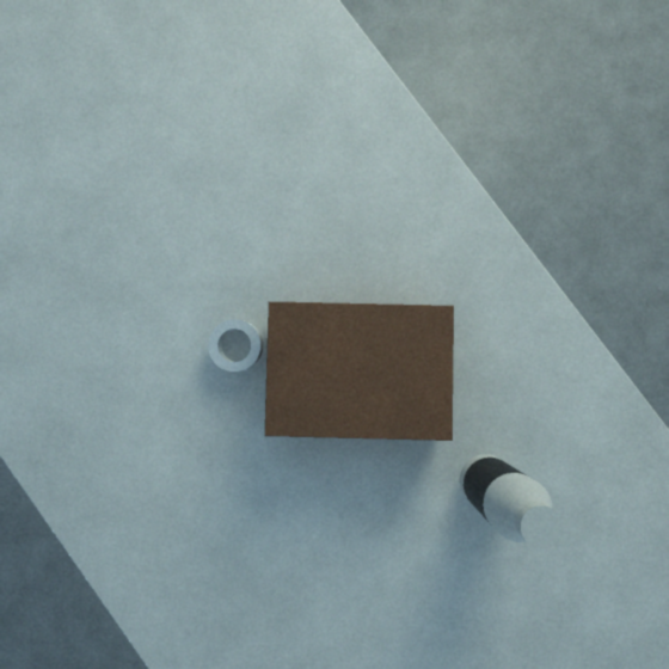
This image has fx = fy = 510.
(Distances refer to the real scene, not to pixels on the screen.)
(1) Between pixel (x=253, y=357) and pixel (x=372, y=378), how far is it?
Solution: Around 11.7 centimetres.
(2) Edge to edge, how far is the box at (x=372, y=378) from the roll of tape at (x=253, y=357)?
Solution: Around 1.1 centimetres.
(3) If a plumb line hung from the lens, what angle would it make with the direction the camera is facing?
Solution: Around 3°.
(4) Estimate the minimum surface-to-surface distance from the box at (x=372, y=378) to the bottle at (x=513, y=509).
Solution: Around 3.9 centimetres.
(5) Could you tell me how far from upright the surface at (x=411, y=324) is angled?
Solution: Around 90°.
